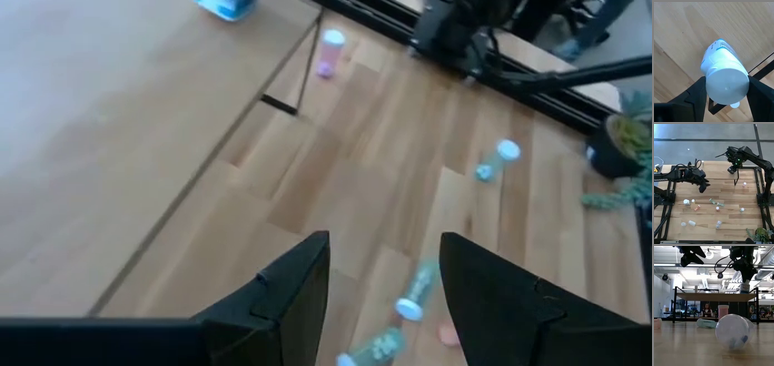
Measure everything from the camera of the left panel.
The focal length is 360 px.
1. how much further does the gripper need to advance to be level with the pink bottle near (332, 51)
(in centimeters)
About 40 centimeters
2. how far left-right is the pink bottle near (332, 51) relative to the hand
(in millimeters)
45 millimeters left
